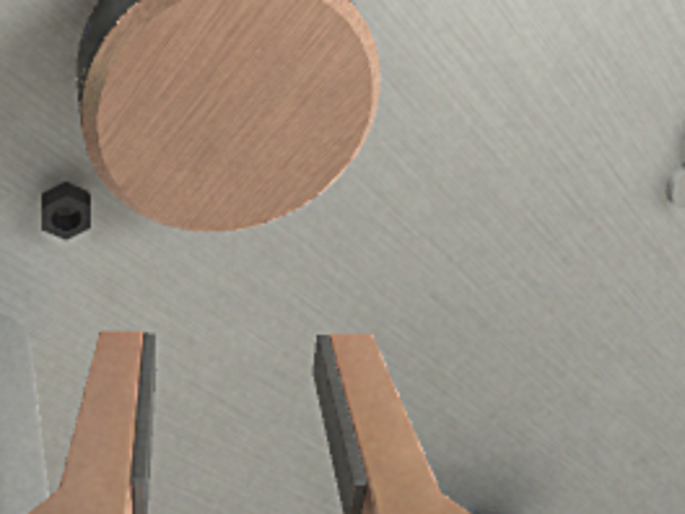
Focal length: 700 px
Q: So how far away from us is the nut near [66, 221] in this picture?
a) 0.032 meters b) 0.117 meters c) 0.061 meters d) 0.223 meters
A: d
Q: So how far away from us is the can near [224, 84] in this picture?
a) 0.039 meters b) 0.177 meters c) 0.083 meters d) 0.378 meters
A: b
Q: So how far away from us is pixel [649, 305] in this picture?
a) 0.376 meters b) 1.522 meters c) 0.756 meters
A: a
